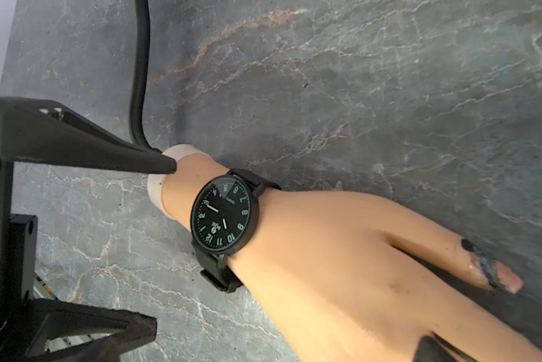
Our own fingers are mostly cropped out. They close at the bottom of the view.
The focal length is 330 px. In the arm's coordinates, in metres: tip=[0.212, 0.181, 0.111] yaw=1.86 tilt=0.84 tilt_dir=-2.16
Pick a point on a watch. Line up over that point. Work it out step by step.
Watch: at (225, 215)
Spot straight below the gripper: (345, 313)
Offset right in the picture ≈ -0.063 m
Offset up in the picture ≈ 0.040 m
Picture right, in the arm's axes = (cos(yaw), sin(yaw)) = (cos(1.86), sin(1.86)) = (-0.285, 0.958)
Picture up, in the arm's axes = (-sin(yaw), cos(yaw)) = (-0.958, -0.285)
Move = offset right × picture right + offset up × picture up = -0.063 × (-0.285, 0.958) + 0.040 × (-0.958, -0.285) = (-0.020, -0.072) m
Target = tip + move = (0.212, 0.181) + (-0.020, -0.072) = (0.192, 0.109) m
Length of the move = √((-0.020)² + (-0.072)²) = 0.075 m
Lined up already (within 0.02 m)? 0.075 ≥ 0.02, so no
